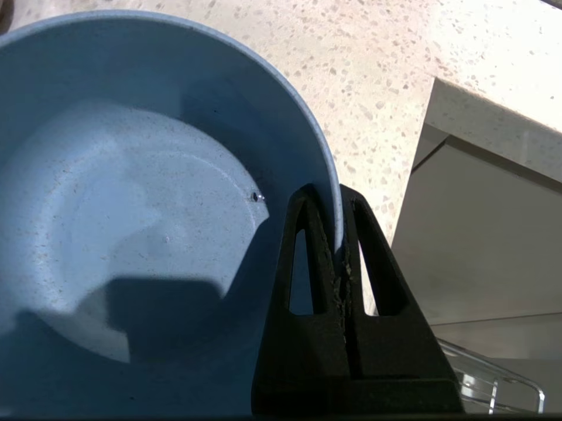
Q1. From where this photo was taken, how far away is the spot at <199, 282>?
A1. 157mm

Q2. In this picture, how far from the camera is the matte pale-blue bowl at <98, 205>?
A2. 156mm

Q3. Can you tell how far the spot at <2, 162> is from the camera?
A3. 135mm

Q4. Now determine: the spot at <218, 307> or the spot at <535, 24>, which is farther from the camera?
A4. the spot at <535, 24>

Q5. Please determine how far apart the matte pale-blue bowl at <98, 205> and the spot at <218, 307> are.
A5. 64mm

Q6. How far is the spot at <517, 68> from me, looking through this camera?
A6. 212mm

